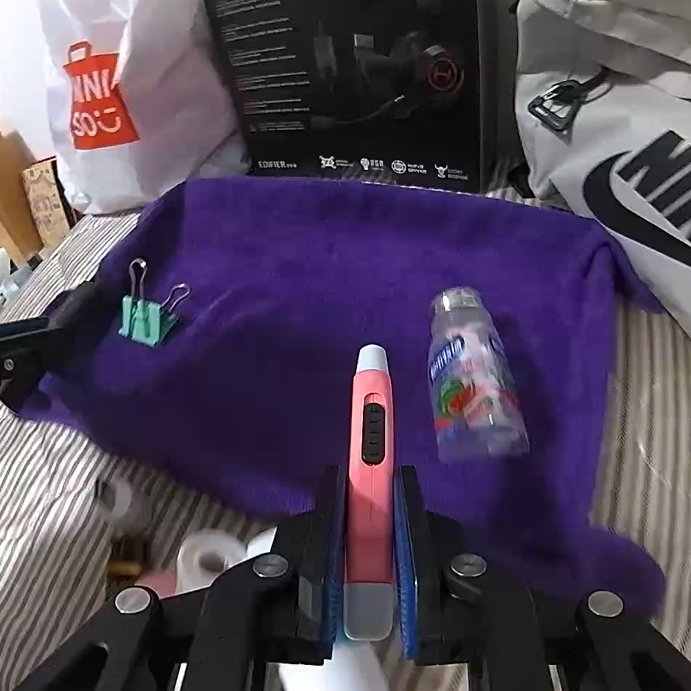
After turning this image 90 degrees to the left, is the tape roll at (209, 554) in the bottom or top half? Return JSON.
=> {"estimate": "bottom"}
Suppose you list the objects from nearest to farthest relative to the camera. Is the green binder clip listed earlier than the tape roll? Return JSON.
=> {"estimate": "no"}
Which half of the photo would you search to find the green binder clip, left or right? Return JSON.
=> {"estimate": "left"}
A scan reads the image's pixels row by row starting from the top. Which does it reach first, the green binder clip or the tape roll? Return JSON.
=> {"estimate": "the green binder clip"}
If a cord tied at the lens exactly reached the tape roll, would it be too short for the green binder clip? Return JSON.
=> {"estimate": "yes"}
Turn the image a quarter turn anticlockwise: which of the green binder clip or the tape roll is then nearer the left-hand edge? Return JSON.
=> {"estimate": "the green binder clip"}
